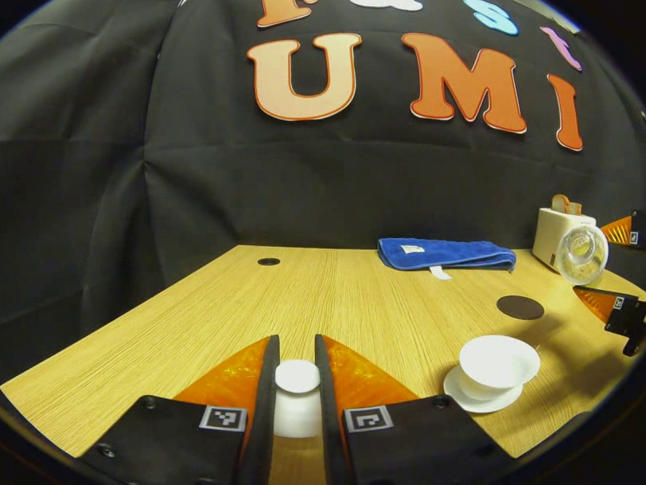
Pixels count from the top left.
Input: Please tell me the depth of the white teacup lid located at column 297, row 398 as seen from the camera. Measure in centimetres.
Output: ~9.1 centimeters
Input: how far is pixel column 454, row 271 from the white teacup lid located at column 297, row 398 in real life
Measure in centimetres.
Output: ~56.5 centimeters
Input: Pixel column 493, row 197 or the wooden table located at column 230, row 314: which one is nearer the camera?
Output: The wooden table located at column 230, row 314
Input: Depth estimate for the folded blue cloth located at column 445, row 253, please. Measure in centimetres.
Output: ~59.0 centimeters
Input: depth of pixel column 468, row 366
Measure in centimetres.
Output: ~17.2 centimeters
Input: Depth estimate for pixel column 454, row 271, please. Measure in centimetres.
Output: ~55.2 centimeters
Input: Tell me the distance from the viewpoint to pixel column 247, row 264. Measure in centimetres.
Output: ~60.1 centimeters
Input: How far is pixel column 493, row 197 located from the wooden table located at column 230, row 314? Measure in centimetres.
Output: ~71.2 centimeters
